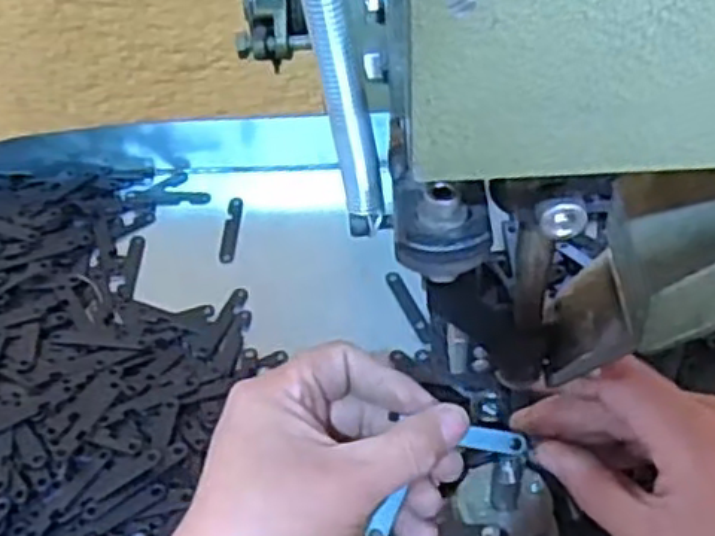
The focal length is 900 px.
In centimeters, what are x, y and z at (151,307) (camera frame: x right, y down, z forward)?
(-11.3, 2.2, 49.1)

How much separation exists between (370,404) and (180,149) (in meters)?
0.28

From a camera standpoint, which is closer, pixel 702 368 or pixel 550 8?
pixel 550 8

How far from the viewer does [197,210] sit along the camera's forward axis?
546 millimetres

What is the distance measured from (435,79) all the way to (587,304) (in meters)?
0.14

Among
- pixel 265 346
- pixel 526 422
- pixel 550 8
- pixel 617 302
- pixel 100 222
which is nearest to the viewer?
pixel 550 8

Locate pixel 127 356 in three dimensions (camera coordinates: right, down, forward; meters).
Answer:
(-0.117, 0.045, 0.459)

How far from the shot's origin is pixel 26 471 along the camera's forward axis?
402 millimetres

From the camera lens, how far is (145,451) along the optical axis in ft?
1.34

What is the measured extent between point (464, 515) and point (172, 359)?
16.9cm

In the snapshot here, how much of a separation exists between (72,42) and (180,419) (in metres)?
1.04

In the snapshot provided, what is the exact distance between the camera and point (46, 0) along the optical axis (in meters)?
1.28

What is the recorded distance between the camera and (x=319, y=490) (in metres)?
0.31

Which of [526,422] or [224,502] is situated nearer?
[224,502]

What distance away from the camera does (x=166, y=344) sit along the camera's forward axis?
46.9 cm

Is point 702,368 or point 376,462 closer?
point 376,462

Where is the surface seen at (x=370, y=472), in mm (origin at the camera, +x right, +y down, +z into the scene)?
(5, 73, 323)

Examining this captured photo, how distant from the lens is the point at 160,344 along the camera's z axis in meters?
0.47

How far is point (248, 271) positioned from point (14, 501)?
0.583 ft

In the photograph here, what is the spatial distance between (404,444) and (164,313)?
0.657 ft

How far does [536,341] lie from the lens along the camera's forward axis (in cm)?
30.9

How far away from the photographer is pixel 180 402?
433mm

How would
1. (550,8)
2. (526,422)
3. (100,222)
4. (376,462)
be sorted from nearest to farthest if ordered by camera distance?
(550,8) → (376,462) → (526,422) → (100,222)
